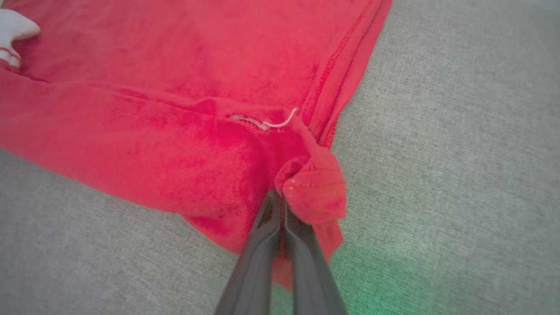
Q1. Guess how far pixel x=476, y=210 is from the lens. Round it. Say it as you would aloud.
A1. ten centimetres

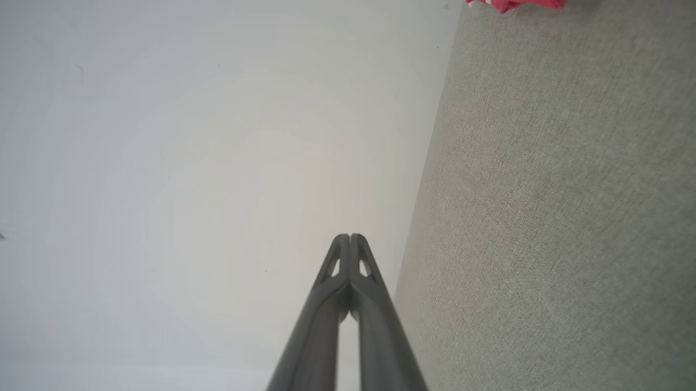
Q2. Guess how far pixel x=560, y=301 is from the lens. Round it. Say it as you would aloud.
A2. fourteen centimetres

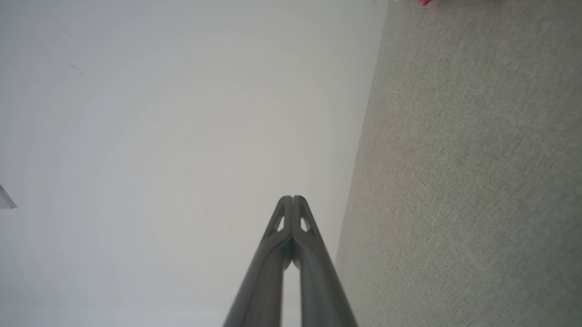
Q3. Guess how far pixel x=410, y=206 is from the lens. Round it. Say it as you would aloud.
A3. twenty-one centimetres

